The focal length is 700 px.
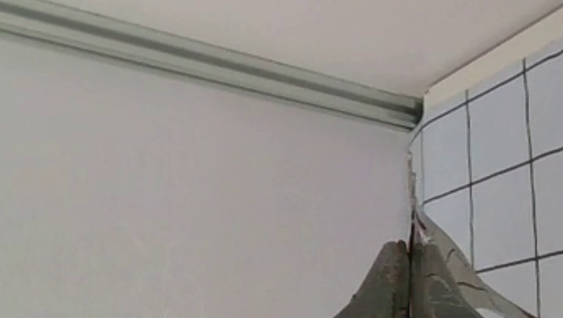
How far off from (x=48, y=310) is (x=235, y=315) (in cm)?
15.8

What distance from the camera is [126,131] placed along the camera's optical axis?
0.677 meters

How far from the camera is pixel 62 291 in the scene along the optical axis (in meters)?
0.620

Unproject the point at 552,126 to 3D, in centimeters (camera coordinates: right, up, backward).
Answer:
(22.1, 2.7, -54.5)

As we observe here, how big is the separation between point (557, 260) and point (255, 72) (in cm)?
35.4

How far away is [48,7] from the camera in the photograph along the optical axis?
652mm

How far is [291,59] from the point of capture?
28.06 inches

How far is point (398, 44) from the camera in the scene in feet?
2.170

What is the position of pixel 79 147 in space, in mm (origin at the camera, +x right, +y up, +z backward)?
(-172, 10, -657)

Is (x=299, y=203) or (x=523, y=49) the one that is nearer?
(x=523, y=49)

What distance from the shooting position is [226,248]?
26.90 inches

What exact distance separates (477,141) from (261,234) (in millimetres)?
228

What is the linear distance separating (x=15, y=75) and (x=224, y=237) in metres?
0.226

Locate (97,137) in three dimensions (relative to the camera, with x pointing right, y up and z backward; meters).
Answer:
(-0.159, 0.019, -0.665)

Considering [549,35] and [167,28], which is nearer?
[549,35]

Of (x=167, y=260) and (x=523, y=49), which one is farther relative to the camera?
(x=167, y=260)

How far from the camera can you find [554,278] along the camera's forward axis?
0.517m

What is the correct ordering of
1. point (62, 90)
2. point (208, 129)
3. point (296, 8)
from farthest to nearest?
point (208, 129) → point (62, 90) → point (296, 8)

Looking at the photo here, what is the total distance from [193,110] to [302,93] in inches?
4.46

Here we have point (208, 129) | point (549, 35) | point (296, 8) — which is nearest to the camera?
point (549, 35)

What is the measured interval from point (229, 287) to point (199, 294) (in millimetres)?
28

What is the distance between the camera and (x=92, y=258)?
636 millimetres

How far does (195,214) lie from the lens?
68.1 cm
